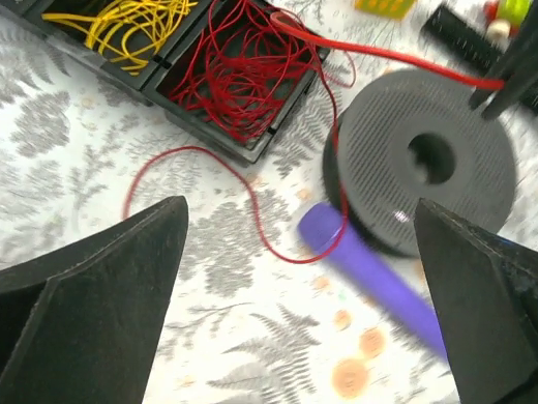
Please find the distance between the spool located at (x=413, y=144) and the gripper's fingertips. 12.1 in.
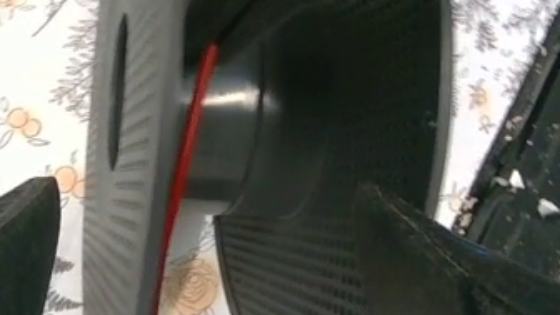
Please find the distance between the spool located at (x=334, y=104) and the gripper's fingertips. 2.6 in.
